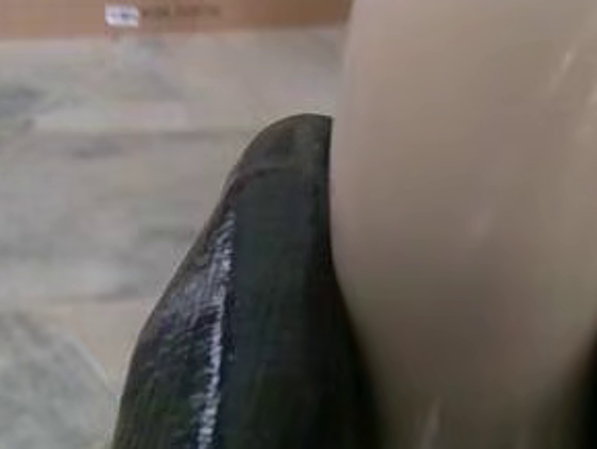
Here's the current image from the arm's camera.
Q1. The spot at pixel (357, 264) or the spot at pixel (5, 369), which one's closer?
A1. The spot at pixel (357, 264), by the look of it.

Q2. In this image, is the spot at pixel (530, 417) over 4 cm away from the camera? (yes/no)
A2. Yes.

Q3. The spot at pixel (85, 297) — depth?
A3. That's 96.4 cm.

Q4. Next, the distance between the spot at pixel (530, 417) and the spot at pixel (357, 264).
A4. About 1.8 cm.

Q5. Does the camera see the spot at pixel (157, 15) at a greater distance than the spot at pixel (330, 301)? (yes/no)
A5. Yes.

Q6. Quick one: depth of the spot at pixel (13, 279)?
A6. About 97.6 cm from the camera.

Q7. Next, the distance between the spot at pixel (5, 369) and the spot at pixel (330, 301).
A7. Estimated: 90.7 cm.

